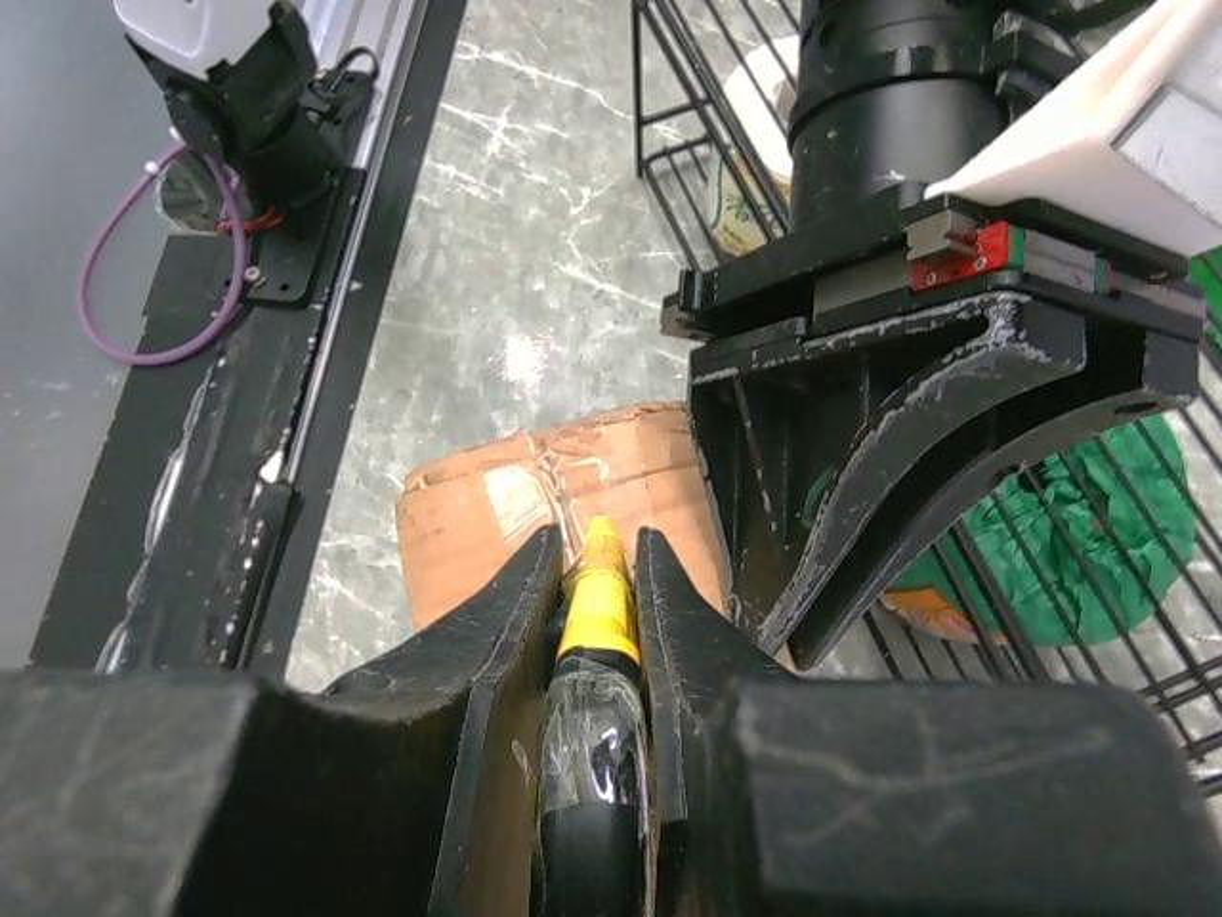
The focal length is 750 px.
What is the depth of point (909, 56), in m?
0.157
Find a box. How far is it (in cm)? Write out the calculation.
Location: (621, 463)
Endpoints: (397, 524), (706, 504)
Size in pixels = sqrt((706 - 397)^2 + (524 - 504)^2) = 310 px
Real size: about 9.2 cm
Depth = focal length * real size / size in pixels = 750 * 9.2 / 310 = 22.3 cm
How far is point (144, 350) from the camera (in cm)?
50.0
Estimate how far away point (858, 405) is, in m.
0.162
